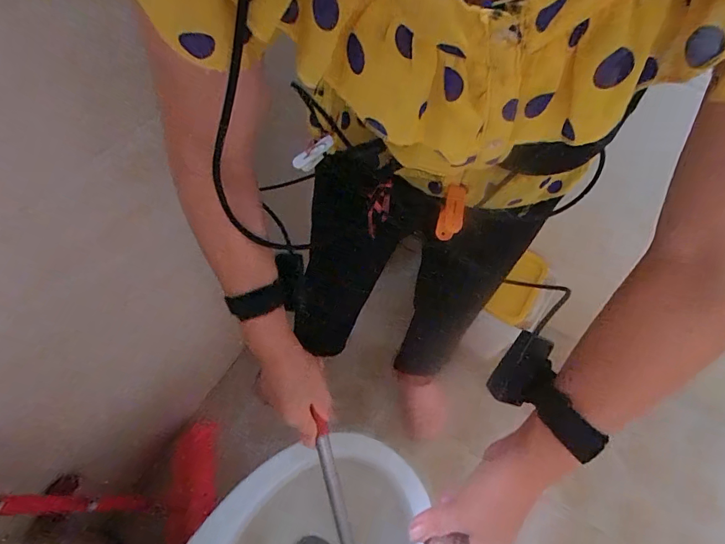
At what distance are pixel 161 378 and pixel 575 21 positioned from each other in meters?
0.812

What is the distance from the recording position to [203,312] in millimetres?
819

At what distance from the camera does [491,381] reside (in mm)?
393

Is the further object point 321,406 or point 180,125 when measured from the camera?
point 321,406

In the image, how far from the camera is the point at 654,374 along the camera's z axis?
0.302 m

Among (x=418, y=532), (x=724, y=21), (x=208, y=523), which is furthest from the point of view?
(x=208, y=523)

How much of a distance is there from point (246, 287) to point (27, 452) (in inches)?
17.08

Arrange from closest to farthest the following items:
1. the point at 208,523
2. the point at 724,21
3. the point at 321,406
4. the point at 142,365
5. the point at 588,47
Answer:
1. the point at 724,21
2. the point at 588,47
3. the point at 321,406
4. the point at 208,523
5. the point at 142,365

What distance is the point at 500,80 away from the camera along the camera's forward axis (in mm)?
239

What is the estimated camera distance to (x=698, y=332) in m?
0.287

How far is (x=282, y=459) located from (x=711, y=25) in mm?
721

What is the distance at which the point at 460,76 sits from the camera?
24.4 cm

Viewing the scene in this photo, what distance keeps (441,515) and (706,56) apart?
380 millimetres

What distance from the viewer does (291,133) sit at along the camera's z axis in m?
0.615

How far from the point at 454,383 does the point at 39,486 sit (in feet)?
3.083

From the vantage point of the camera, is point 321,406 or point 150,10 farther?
point 321,406

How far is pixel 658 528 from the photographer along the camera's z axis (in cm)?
101.1

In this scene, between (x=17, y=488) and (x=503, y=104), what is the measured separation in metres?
0.758

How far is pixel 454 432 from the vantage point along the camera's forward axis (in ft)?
3.644

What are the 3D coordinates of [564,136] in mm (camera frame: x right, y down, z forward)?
(131, -88, 266)

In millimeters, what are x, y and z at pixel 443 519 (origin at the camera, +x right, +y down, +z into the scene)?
(73, 224, 371)

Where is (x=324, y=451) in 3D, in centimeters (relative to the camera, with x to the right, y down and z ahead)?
(-5.0, 23.2, 53.3)

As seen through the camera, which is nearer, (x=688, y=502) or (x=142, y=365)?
(x=142, y=365)
